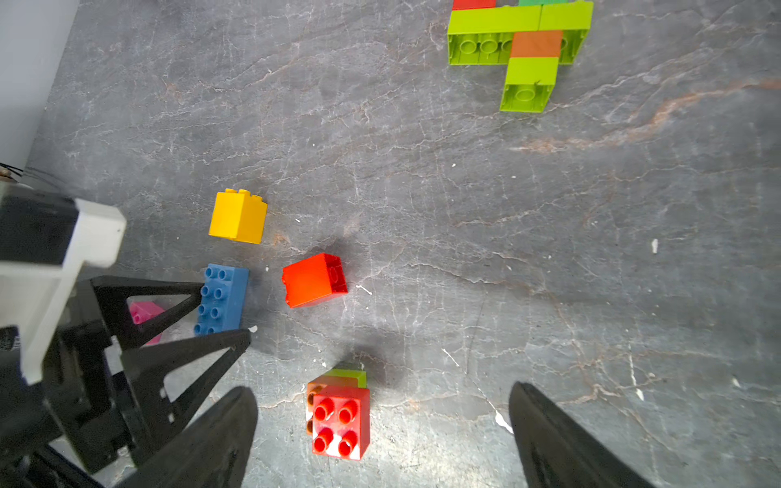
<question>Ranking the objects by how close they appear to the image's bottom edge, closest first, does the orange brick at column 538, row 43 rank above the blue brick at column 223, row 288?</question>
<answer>no</answer>
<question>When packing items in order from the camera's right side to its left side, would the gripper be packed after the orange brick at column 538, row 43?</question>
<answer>yes</answer>
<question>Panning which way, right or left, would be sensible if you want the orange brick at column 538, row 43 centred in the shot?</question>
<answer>right</answer>
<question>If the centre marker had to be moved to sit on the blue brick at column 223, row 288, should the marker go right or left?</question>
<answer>left</answer>
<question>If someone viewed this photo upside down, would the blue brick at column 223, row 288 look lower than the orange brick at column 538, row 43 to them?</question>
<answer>no</answer>
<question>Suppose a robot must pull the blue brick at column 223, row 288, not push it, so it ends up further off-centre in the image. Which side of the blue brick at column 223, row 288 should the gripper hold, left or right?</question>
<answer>left</answer>
